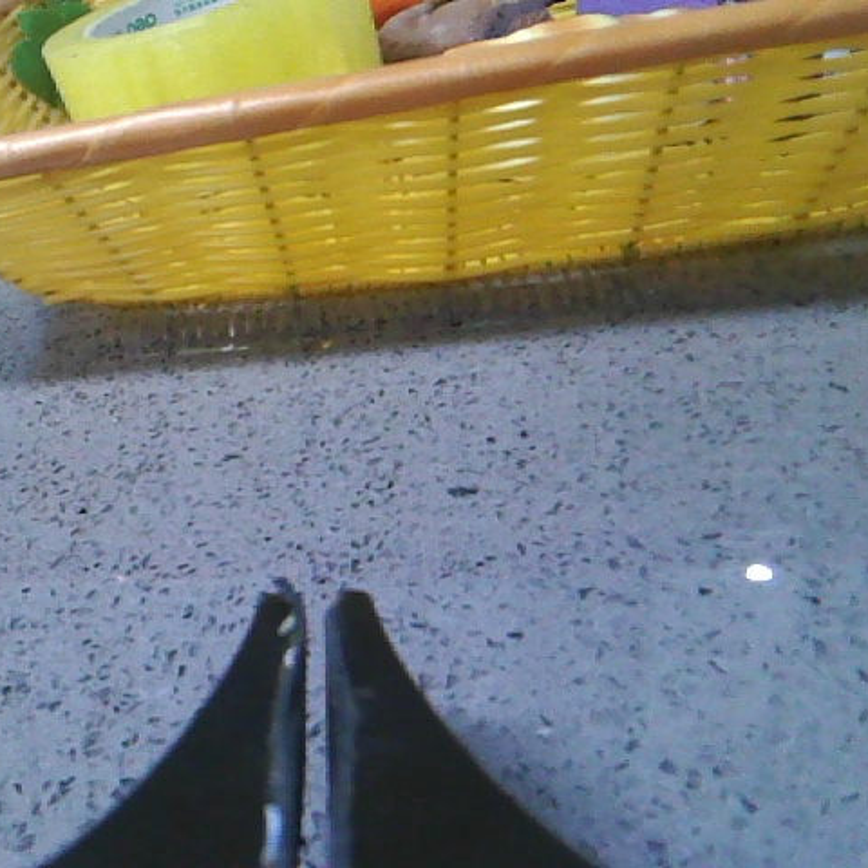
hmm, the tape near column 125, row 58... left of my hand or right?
Left
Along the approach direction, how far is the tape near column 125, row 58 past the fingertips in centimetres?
19.1 cm
